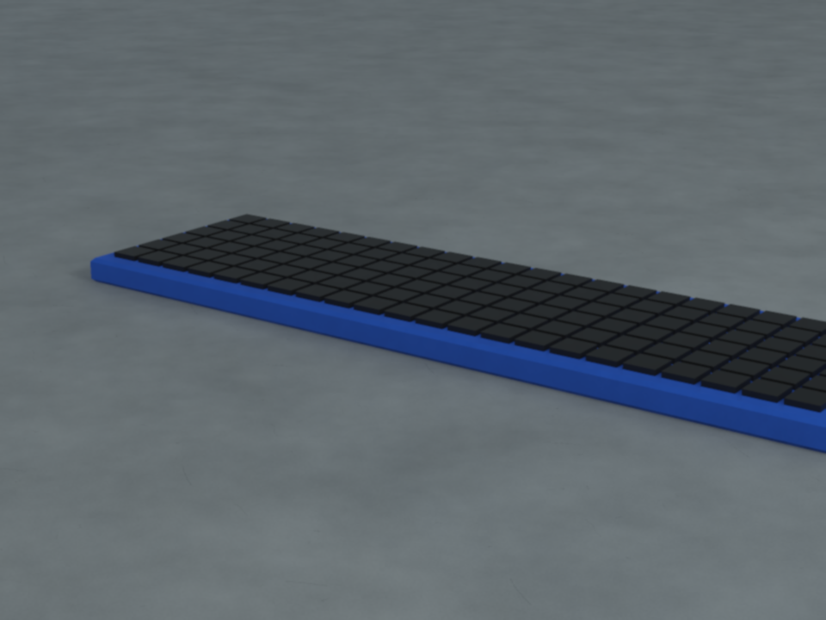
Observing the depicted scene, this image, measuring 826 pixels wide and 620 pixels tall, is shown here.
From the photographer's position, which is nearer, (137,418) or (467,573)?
(467,573)

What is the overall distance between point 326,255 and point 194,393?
0.184 meters

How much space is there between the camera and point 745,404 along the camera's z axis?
0.649 m

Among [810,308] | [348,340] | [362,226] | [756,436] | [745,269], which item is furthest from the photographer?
[362,226]

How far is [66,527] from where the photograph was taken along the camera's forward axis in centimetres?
56.7

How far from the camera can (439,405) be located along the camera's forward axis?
68.7 cm

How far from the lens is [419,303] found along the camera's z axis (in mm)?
776

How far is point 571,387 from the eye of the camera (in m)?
0.697

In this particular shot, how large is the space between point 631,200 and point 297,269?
0.319m

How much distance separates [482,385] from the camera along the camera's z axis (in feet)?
2.334

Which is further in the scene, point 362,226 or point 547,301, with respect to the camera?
point 362,226

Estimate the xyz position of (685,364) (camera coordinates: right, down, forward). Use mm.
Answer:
(121, 24, 687)

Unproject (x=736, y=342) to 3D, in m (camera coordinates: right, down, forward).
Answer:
(0.150, 0.015, 0.717)

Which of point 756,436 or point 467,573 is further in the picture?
point 756,436

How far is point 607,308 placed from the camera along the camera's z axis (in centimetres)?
76.7

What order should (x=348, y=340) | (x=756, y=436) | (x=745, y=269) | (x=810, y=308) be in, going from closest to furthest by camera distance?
(x=756, y=436) → (x=348, y=340) → (x=810, y=308) → (x=745, y=269)

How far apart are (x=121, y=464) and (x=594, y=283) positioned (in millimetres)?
292

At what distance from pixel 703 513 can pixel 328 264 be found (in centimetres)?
32.4

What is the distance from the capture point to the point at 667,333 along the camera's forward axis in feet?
2.393

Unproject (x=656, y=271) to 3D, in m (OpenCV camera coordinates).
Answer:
(0.141, -0.022, 0.894)

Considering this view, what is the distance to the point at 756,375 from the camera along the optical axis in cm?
67.6

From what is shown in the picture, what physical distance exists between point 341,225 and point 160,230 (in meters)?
0.115

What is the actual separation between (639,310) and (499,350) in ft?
0.291
